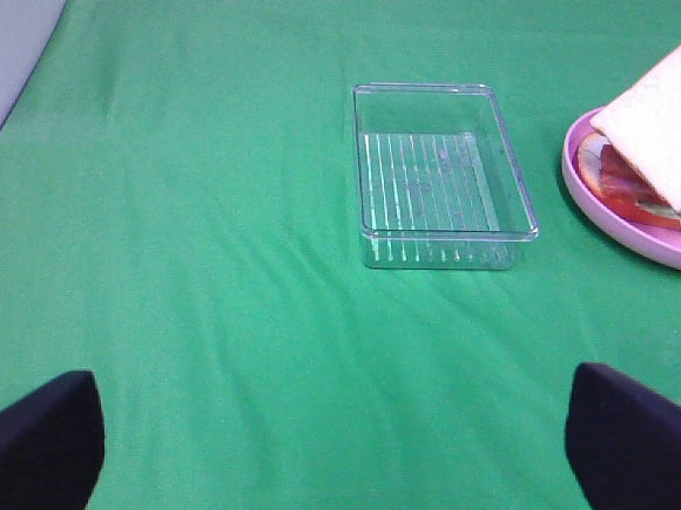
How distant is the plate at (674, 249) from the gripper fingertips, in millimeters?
Approximately 429 millimetres.
